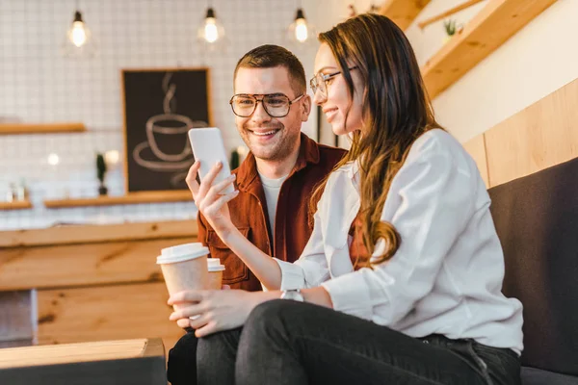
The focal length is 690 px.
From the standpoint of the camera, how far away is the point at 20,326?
3.32 meters

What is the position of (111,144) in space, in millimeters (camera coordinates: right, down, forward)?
(-1257, -337, 4895)

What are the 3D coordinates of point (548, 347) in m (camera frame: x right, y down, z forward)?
(0.55, 0.33, 1.47)

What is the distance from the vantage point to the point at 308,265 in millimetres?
1576

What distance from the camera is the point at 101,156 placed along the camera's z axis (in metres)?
4.75

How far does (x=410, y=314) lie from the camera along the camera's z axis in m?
1.24

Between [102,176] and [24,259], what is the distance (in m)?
1.61

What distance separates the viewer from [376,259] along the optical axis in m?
1.21

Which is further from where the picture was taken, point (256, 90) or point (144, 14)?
point (144, 14)

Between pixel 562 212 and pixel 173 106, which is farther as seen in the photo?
pixel 173 106

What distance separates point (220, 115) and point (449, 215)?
13.0 feet

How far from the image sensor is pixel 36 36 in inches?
194

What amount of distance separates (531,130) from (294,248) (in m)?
0.73

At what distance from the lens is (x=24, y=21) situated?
4.93m

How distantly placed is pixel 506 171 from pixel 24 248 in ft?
7.32

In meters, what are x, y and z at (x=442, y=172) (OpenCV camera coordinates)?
(0.27, -0.03, 1.22)

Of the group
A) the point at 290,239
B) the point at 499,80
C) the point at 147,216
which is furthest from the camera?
the point at 147,216

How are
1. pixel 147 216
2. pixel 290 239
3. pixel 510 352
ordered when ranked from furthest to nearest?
pixel 147 216, pixel 290 239, pixel 510 352

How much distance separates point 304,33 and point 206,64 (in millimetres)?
1111

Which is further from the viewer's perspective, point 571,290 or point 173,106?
point 173,106

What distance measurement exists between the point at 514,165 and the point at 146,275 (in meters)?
1.90

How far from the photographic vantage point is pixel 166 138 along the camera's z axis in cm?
489

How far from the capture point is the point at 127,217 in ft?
15.8
